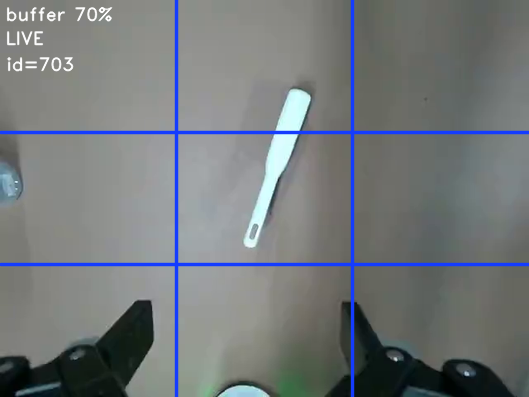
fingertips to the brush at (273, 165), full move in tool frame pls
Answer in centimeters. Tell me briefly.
Roughly 1.5 cm right, 6.5 cm up and 40.5 cm forward.
